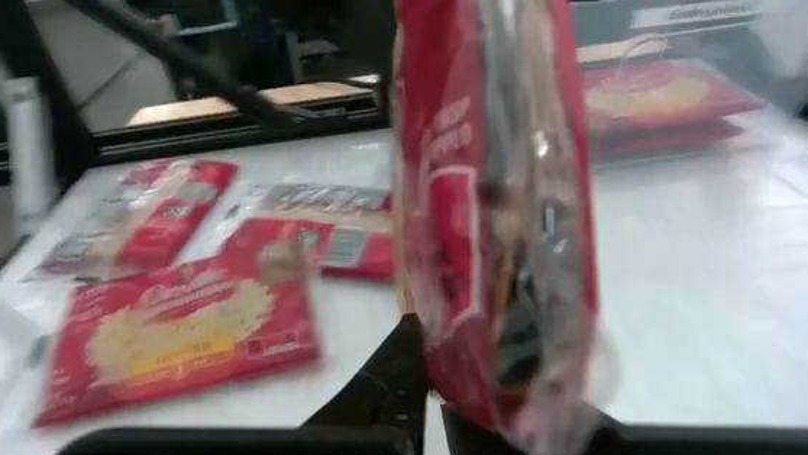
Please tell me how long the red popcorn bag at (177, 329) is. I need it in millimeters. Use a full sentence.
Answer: In real life, the red popcorn bag at (177, 329) is about 157 mm long.
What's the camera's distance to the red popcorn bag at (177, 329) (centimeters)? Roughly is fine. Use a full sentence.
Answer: The estimated depth of the red popcorn bag at (177, 329) from the camera is 28 cm.
